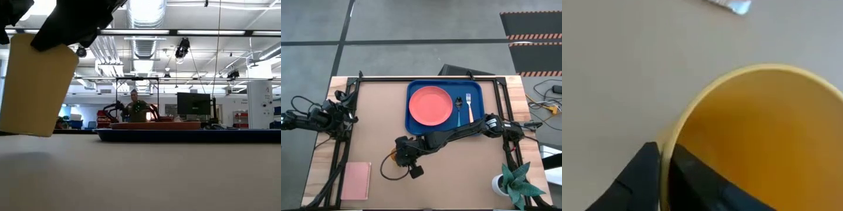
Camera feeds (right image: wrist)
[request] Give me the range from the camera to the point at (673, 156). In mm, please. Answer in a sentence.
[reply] The point at (673, 156) sits about 92 millimeters away.
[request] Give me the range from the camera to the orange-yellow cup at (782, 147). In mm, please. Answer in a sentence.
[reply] The orange-yellow cup at (782, 147) sits about 145 millimeters away.
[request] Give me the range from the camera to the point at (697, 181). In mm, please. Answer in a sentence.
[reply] The point at (697, 181) sits about 75 millimeters away.
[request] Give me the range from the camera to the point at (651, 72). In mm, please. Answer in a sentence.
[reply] The point at (651, 72) sits about 244 millimeters away.
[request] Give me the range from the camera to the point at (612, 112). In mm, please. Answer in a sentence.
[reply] The point at (612, 112) sits about 226 millimeters away.
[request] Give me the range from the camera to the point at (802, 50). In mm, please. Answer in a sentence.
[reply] The point at (802, 50) sits about 286 millimeters away.
